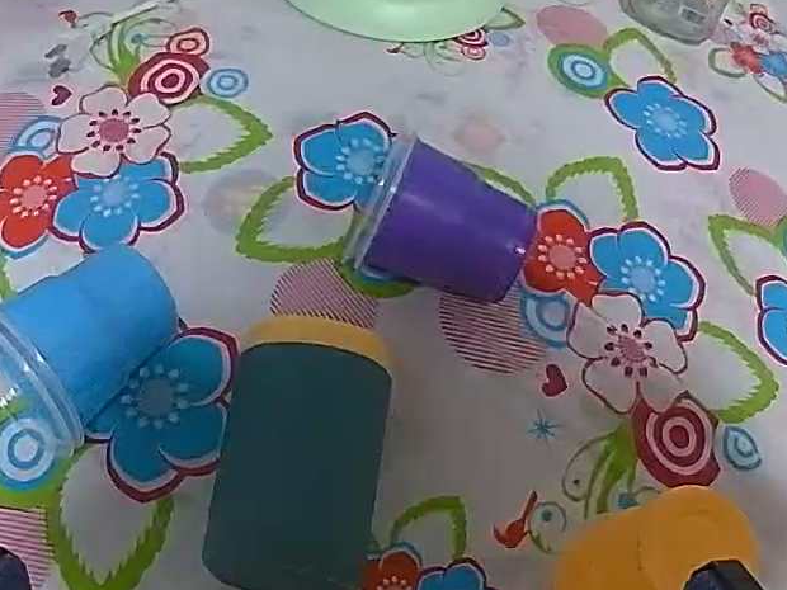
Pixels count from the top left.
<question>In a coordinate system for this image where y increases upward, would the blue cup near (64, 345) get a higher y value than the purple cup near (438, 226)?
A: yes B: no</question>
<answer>B</answer>
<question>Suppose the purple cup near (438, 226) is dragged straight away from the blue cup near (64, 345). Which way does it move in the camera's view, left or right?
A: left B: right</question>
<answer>B</answer>
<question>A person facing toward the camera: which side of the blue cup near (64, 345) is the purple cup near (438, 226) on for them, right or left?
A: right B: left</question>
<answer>B</answer>
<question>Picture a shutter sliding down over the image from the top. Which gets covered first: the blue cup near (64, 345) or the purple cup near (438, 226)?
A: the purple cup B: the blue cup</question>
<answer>A</answer>
